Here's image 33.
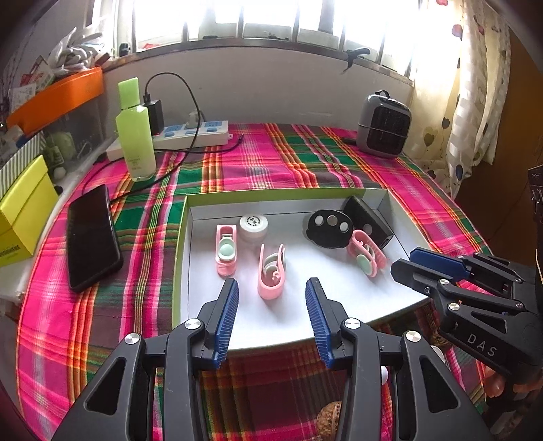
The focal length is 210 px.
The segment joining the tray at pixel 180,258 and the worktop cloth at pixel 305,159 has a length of 26.7 cm.
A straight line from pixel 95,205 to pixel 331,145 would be 43.4 cm long.
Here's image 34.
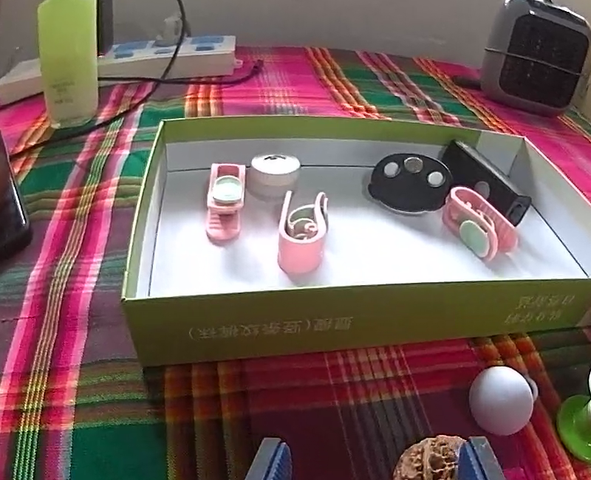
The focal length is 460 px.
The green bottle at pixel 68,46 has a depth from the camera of 29.8 cm.
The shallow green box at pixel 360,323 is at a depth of 16.5 cm.
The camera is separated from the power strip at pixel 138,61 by 40.3 cm.
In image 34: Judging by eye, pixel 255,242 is 22.4 cm from the camera.
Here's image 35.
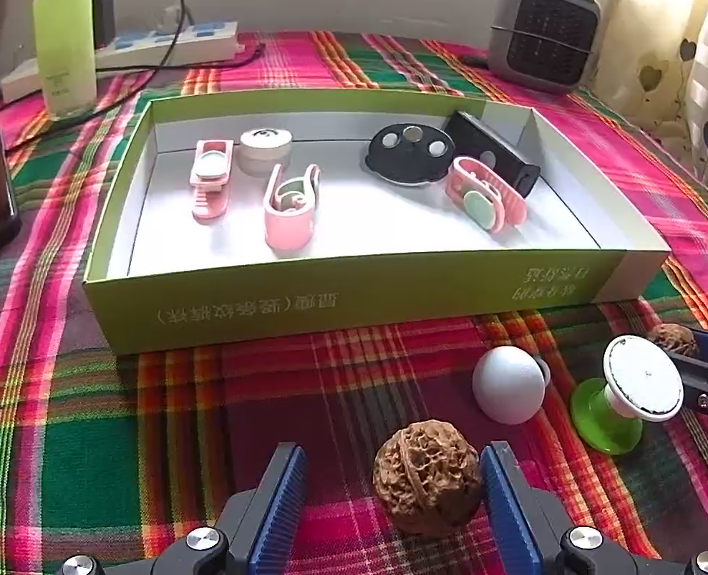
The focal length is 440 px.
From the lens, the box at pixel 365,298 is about 14.8 cm away.
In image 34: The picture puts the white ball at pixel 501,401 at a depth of 13.9 cm.
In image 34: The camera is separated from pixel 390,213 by 25.3 cm.
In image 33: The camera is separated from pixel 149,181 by 26.7 cm.
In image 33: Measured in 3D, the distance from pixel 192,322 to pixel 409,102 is 82.9 cm.
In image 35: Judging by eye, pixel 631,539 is 10.9 cm from the camera.
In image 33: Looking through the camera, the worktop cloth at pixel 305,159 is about 33.8 cm away.
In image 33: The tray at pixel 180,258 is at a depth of 15.1 cm.
